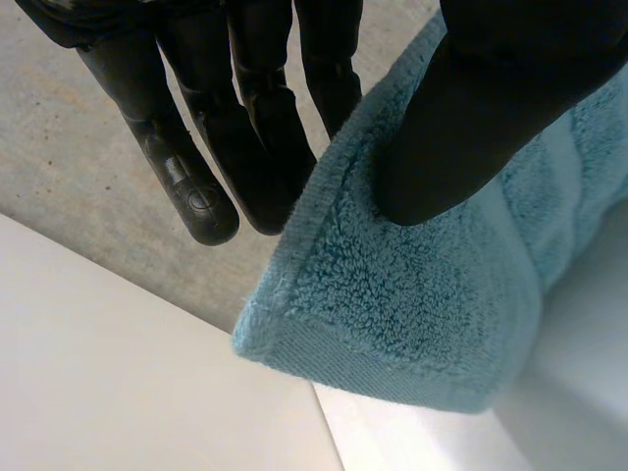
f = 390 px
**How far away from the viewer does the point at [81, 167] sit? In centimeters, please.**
It's about 62.3 centimeters away.

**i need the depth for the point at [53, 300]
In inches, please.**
Looks like 19.3 inches.

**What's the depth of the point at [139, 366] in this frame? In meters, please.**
It's 0.475 meters away.

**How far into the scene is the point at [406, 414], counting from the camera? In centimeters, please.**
It's roughly 44.3 centimeters from the lens.

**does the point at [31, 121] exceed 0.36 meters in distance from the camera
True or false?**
true

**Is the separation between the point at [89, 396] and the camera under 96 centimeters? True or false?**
true

